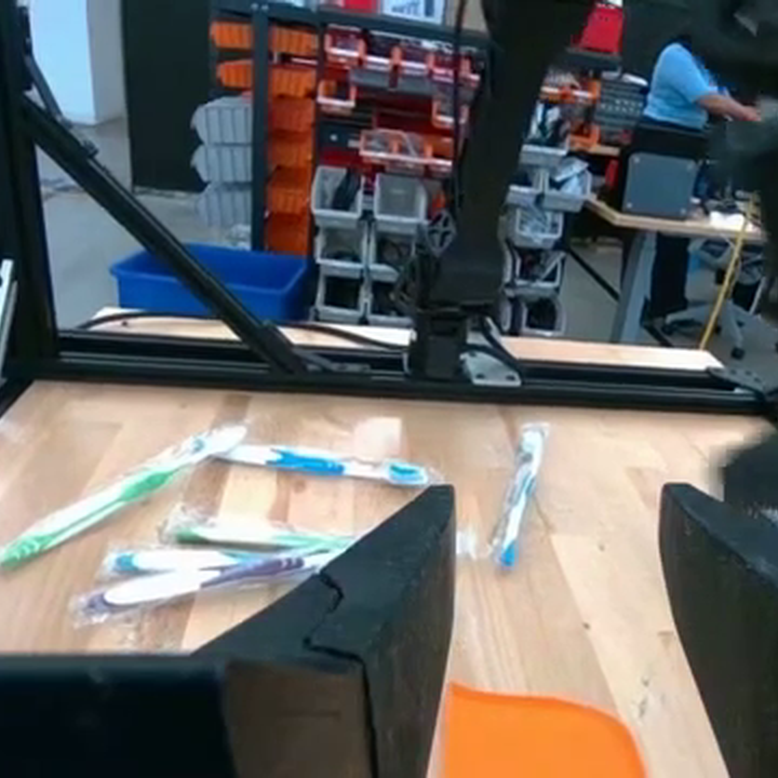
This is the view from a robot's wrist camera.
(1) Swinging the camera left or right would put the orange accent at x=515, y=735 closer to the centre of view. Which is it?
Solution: Right
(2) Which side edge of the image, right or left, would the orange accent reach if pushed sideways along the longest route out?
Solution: Left
